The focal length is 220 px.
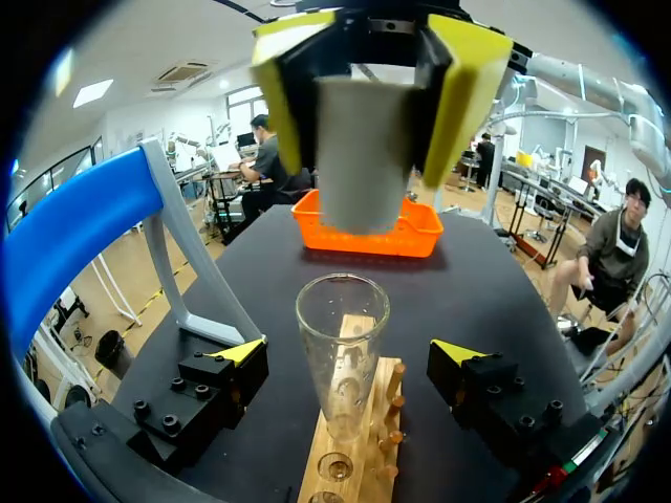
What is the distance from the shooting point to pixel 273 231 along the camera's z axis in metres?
0.54

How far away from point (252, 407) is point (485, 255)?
0.52 m

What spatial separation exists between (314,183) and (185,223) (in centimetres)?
170.2

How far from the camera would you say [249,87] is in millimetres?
3879

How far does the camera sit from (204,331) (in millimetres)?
266

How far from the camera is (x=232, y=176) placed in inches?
60.86

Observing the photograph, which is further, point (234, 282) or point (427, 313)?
point (234, 282)

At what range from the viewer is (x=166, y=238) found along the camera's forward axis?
2307 mm

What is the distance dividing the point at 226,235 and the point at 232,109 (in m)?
4.99

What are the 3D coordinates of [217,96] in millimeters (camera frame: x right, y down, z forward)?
(-3543, -4552, 4056)

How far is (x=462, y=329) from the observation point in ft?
0.93

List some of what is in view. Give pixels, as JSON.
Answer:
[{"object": "test tube", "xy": [342, 345]}, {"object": "pale cylindrical stopper", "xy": [363, 157]}]

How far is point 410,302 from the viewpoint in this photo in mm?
336

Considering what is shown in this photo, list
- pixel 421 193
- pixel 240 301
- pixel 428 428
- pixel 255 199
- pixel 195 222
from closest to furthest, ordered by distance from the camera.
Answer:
pixel 428 428 < pixel 240 301 < pixel 255 199 < pixel 195 222 < pixel 421 193

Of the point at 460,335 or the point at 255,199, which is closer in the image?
the point at 460,335

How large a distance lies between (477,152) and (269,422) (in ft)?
15.01

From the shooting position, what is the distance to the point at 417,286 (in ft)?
1.20

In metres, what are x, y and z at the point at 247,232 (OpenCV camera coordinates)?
(-0.260, -0.080, 0.544)
